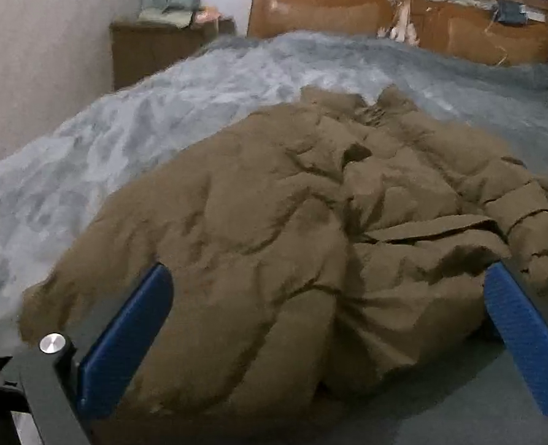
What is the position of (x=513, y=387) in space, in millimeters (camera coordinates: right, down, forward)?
(139, 108, 182)

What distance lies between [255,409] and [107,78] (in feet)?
6.826

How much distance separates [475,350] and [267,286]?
14.5 centimetres

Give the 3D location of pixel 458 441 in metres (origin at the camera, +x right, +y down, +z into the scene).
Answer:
(0.090, 0.120, 0.159)

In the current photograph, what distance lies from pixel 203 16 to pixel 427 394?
201.0 centimetres

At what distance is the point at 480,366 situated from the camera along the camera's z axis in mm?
201

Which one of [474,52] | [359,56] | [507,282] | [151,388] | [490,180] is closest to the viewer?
[507,282]

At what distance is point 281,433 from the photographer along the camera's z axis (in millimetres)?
179

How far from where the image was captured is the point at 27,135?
1.332 meters

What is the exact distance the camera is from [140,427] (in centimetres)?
16.2

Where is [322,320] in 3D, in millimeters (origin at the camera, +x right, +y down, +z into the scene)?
(22, 48, 179)

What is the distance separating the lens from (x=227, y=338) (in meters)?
0.170

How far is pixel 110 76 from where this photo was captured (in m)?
1.857

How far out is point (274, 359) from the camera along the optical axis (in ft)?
0.555

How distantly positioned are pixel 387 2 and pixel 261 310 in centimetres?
204.3

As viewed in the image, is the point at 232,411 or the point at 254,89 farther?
the point at 254,89

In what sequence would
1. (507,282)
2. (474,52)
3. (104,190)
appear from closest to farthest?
(507,282)
(104,190)
(474,52)

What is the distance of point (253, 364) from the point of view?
0.553 feet

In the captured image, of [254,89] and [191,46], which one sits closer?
[254,89]

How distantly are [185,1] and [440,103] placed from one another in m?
1.749

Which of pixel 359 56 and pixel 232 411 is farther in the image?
pixel 359 56

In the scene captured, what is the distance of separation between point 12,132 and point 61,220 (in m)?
1.298

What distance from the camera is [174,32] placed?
5.738ft
